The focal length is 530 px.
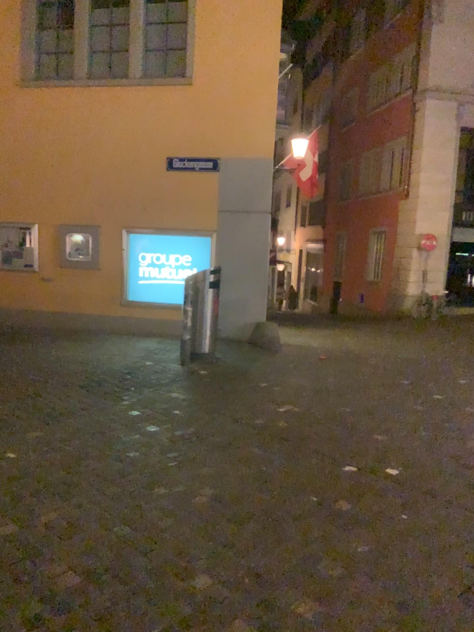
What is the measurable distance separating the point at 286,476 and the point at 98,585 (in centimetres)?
152

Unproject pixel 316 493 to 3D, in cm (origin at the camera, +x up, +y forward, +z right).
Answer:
(-115, 328, 50)

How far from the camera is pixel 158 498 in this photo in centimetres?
313

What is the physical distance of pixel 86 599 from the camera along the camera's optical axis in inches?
88.0

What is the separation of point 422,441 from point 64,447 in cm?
280

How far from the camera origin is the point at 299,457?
3871mm

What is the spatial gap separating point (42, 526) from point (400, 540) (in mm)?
1887

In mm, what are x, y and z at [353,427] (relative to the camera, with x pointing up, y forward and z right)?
(-1020, 4562, 1011)

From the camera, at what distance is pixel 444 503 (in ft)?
10.6

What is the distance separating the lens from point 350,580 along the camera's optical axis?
242 centimetres

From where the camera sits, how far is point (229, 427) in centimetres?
447

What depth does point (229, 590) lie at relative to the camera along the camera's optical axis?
7.64ft

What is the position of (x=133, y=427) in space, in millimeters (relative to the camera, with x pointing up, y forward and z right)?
(-974, 4355, -848)

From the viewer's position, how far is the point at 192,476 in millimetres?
3465

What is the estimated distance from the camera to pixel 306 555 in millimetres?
2607
